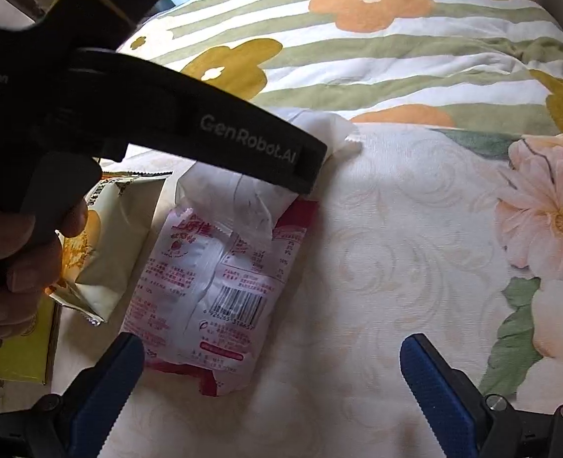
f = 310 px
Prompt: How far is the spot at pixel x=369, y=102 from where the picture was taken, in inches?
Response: 16.6

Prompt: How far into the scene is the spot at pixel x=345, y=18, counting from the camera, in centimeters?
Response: 52.6

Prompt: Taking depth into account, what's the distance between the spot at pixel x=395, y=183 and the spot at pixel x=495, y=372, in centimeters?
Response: 11.5

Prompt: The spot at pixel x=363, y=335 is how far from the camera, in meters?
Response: 0.139

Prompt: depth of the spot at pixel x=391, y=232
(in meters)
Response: 0.155

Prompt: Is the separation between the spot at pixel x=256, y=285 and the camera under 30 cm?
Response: yep

